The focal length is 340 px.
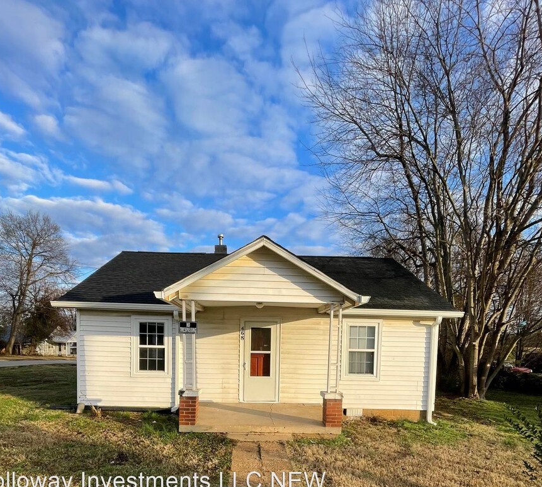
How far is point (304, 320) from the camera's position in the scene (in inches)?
327

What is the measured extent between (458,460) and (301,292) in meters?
3.75

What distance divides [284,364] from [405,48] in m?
9.89

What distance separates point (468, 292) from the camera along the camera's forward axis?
1044 cm

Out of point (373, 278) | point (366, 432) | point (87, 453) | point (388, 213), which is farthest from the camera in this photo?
point (388, 213)

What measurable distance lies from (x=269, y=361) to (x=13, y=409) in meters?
5.96

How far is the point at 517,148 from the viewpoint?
10.0 m

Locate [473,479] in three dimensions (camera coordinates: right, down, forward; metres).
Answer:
(2.93, 3.41, 5.10)

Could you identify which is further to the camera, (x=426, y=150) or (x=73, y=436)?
(x=426, y=150)

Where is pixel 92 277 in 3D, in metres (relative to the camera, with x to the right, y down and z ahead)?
(-4.70, 0.89, 8.82)

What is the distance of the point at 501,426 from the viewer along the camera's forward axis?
26.4 ft

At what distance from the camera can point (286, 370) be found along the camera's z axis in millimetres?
8243

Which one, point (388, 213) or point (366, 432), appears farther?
point (388, 213)

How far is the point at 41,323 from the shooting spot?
30.2 meters

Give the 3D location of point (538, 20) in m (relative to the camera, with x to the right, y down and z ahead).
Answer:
(6.72, -5.61, 8.63)

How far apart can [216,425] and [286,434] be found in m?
1.36

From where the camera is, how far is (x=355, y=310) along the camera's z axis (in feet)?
26.2

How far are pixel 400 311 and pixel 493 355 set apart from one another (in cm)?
546

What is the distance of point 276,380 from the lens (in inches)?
324

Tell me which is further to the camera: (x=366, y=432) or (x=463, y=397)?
(x=463, y=397)

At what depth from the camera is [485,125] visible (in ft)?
33.0

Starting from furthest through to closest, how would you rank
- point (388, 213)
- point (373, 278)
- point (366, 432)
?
1. point (388, 213)
2. point (373, 278)
3. point (366, 432)

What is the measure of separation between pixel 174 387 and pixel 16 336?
3005 centimetres
